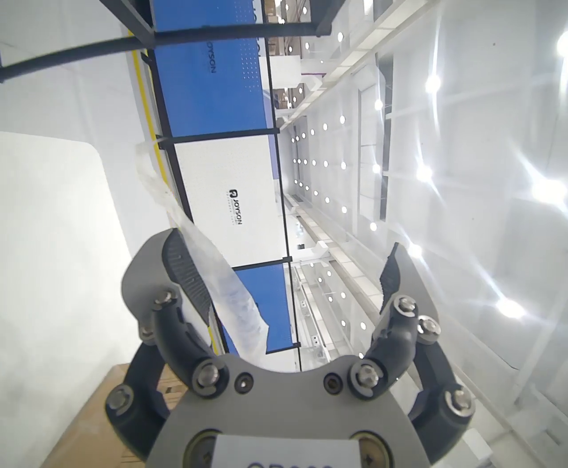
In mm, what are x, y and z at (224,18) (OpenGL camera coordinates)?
(-560, 1841, -1686)

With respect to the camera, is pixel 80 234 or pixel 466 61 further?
pixel 466 61

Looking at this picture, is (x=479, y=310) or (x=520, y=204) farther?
(x=479, y=310)

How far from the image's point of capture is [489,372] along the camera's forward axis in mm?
6033

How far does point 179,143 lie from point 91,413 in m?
2.243

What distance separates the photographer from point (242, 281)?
105.55 inches

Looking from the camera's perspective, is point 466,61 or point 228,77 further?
point 466,61

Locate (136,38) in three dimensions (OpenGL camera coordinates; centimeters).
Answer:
(-28.9, 36.6, -36.2)

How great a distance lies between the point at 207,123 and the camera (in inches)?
78.77

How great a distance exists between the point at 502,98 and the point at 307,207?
9.833m

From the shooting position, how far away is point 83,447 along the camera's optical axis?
219 millimetres

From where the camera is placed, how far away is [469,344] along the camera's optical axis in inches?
262.48

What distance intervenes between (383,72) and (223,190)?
8.778m

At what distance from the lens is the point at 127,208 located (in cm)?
138.2

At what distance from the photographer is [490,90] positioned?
4.710 m

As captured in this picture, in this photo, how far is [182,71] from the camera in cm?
179.9

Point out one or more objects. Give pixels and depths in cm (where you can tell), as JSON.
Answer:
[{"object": "tape", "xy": [222, 274]}, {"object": "table", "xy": [53, 248]}, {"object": "box", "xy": [88, 425], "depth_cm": 24.9}]

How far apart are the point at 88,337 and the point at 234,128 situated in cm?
213.5
